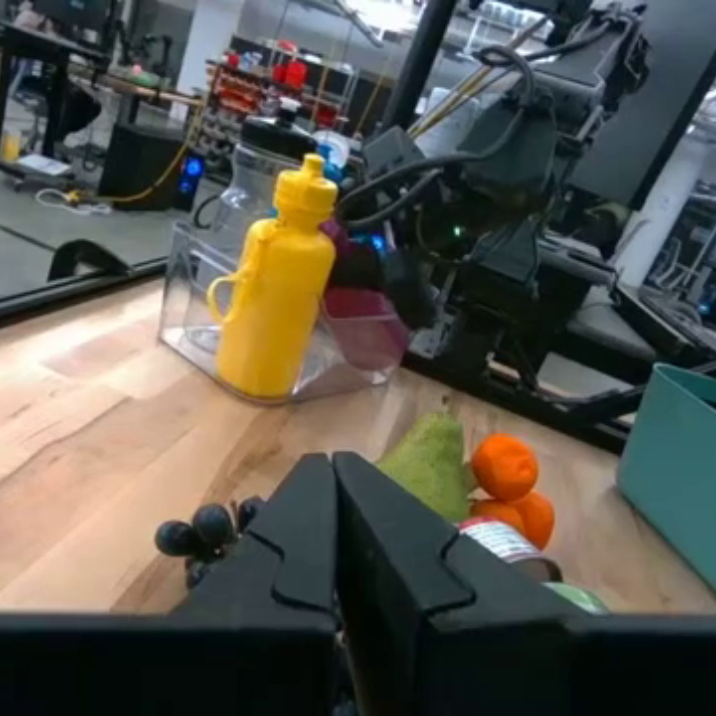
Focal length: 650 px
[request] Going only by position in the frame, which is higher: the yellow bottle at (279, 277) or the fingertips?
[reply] the yellow bottle at (279, 277)
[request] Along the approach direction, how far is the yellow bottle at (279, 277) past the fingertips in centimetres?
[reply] around 38.9cm
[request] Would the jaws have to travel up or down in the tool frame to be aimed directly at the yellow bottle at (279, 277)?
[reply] down
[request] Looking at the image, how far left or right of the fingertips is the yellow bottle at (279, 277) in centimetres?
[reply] 0.8cm to the left
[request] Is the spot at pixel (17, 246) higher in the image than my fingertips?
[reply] yes
